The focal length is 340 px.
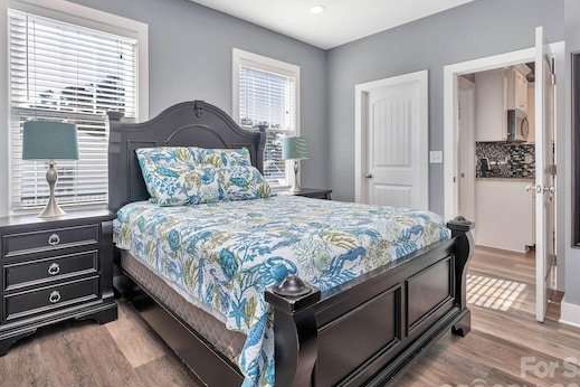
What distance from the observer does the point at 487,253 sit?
4.32m

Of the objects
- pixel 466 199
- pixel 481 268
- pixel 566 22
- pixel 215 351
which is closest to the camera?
pixel 215 351

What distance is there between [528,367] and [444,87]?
8.94 ft

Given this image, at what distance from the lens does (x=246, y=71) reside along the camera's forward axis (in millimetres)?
3859

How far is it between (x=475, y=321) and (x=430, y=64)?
105 inches

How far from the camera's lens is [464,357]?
2026 mm

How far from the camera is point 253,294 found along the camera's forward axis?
1207 mm

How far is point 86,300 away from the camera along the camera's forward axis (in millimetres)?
2330

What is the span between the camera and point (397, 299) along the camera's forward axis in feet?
5.61

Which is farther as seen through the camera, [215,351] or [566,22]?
[566,22]

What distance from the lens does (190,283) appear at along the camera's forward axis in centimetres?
156

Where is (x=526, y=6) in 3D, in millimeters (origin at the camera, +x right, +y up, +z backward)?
(2144, 1701, -3110)

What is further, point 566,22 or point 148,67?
point 148,67

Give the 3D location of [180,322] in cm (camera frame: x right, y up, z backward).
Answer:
(-57, -67, -176)

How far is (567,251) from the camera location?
8.31 ft

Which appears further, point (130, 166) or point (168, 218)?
point (130, 166)

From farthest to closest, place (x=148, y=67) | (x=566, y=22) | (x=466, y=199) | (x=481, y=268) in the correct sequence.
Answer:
1. (x=466, y=199)
2. (x=481, y=268)
3. (x=148, y=67)
4. (x=566, y=22)

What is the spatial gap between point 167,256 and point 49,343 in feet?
3.68

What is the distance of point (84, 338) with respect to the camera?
2182 millimetres

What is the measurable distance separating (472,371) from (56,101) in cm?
333

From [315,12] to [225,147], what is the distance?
1753 millimetres

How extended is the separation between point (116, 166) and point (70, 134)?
1.60 ft

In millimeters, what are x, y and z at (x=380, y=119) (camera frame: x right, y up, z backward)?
(1141, 946, -4319)
